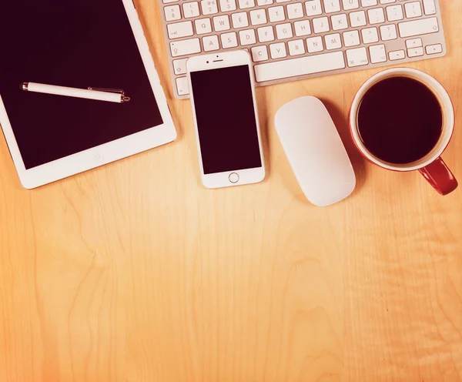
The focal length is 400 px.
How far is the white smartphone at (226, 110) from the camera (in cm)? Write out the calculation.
Edges: (217, 53), (234, 185)
Physical span across the line of sight ≈ 18.0 cm
Apparent span = √((234 - 217)² + (185 - 53)²) = 133 px
Depth = focal length × physical span / apparent span = 400 × 18.0 / 133 = 54.1 cm
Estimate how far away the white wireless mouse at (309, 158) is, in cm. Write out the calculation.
Edges: (292, 99), (337, 202)
Physical span across the line of sight ≈ 14.8 cm
Apparent span = √((337 - 292)² + (202 - 99)²) = 112 px
Depth = focal length × physical span / apparent span = 400 × 14.8 / 112 = 52.9 cm
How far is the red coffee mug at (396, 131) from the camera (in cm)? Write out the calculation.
Edges: (372, 76), (453, 191)
Physical span across the line of sight ≈ 15.8 cm
Apparent span = √((453 - 372)² + (191 - 76)²) = 141 px
Depth = focal length × physical span / apparent span = 400 × 15.8 / 141 = 44.8 cm
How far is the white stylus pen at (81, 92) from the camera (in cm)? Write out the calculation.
Edges: (21, 84), (129, 98)
Physical span across the line of sight ≈ 14.9 cm
Apparent span = √((129 - 21)² + (98 - 84)²) = 109 px
Depth = focal length × physical span / apparent span = 400 × 14.9 / 109 = 54.7 cm
